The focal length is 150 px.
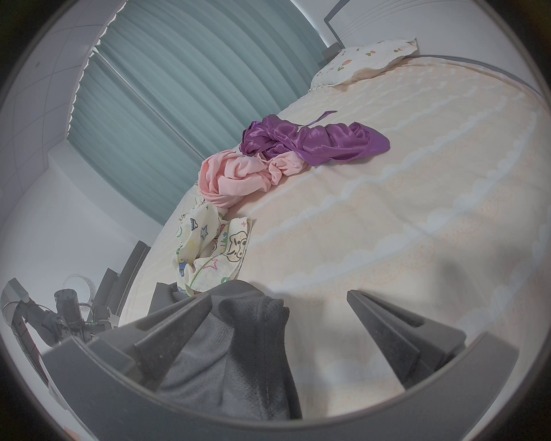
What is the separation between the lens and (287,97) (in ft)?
3.811

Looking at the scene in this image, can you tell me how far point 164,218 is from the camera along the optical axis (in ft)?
7.245

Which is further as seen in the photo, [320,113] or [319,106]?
[319,106]

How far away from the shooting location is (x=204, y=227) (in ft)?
0.695

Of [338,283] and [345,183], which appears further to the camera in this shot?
[345,183]

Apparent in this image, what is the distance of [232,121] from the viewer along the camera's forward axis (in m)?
1.298

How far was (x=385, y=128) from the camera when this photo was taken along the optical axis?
0.174 metres

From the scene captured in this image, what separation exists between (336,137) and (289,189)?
0.103 metres

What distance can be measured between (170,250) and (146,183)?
203.4 centimetres

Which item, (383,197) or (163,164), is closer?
(383,197)

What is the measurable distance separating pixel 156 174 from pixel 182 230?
7.071ft

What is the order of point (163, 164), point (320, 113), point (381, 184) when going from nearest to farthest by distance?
point (381, 184) < point (320, 113) < point (163, 164)

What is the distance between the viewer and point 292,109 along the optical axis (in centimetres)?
73.4

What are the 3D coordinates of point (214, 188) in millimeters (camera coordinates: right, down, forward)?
(-111, -60, 260)

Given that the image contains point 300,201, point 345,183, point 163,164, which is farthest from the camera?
point 163,164

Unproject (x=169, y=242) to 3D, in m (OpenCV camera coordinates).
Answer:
(-0.473, 0.096, 0.579)

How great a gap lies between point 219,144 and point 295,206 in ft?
5.353

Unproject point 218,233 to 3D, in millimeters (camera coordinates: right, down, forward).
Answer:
(-96, 21, 243)

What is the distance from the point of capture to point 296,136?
20.6cm

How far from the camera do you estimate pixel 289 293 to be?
12.8 centimetres

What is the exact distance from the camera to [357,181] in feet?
0.507

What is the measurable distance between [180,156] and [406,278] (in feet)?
6.726

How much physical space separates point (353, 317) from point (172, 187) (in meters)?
2.340
